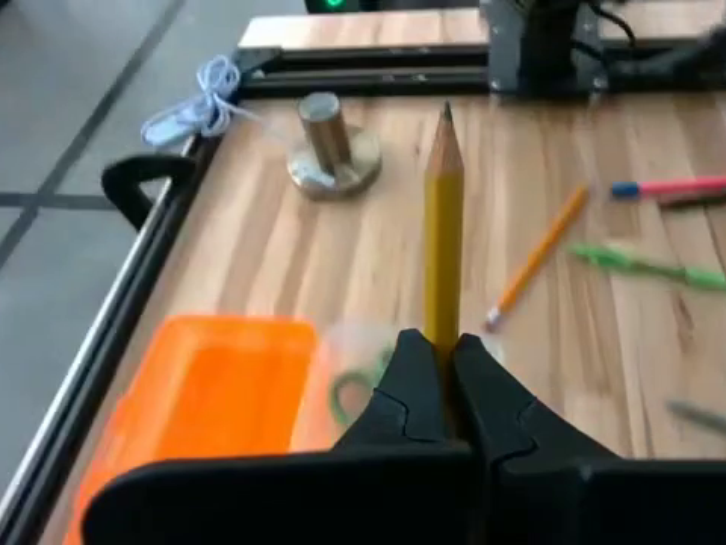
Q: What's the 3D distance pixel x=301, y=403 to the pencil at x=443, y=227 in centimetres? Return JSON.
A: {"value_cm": 30.9}
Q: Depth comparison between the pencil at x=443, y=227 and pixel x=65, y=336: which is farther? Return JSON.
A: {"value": "pixel x=65, y=336"}
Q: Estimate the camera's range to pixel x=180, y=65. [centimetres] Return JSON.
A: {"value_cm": 240.7}
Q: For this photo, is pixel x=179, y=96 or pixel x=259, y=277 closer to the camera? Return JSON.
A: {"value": "pixel x=259, y=277"}
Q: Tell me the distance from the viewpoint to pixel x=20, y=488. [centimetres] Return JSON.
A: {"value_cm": 36.7}
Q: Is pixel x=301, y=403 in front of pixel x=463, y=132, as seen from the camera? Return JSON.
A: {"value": true}
